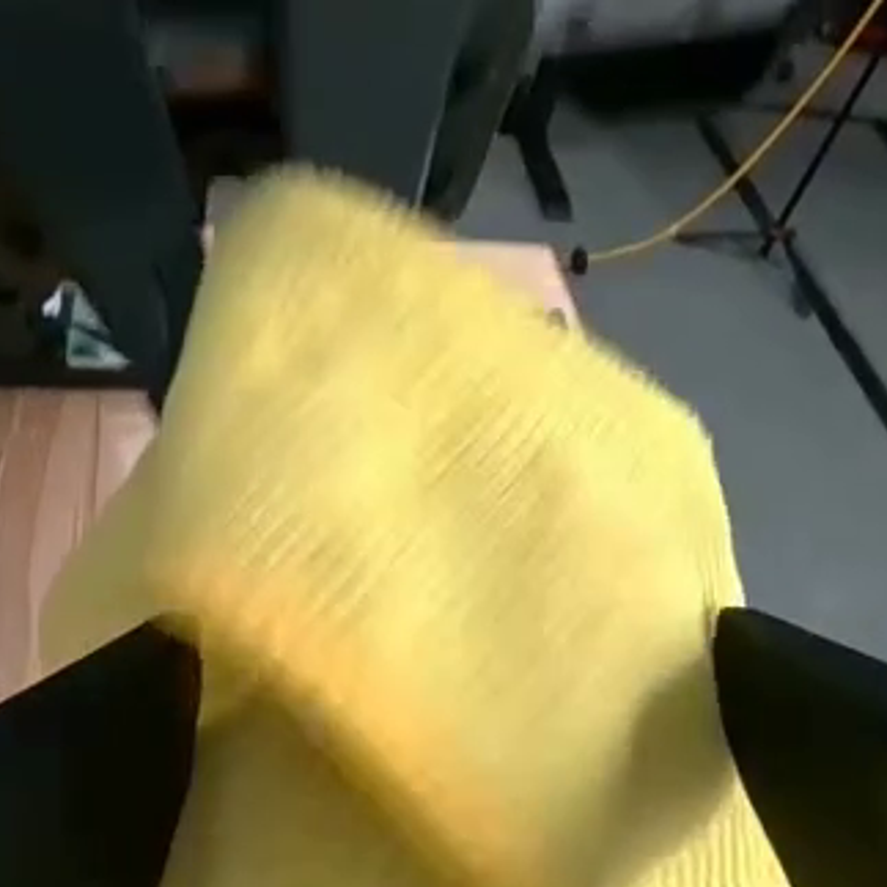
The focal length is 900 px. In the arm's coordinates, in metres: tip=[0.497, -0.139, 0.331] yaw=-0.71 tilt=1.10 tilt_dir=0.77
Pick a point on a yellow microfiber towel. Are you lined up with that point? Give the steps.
Yellow microfiber towel: at (413, 523)
Where the gripper would land, going straight down: (469, 651)
Error right in the image ≈ -0.011 m
Error up in the image ≈ 0.005 m
Image right, in the arm's axes = (cos(yaw), sin(yaw)) = (cos(-0.71), sin(-0.71)) = (0.758, -0.652)
Image up, in the arm's axes = (-sin(yaw), cos(yaw)) = (0.652, 0.758)
Move = error right * image right + error up * image up = -0.011 * (0.758, -0.652) + 0.005 * (0.652, 0.758) = (-0.005, 0.011) m
New position = tip + move = (0.497, -0.139) + (-0.005, 0.011) = (0.492, -0.128) m
Distance to move = sqrt((-0.005)^2 + 0.011^2) = 0.012 m
Lined up (within 0.02 m)? 0.012 < 0.02, so yes
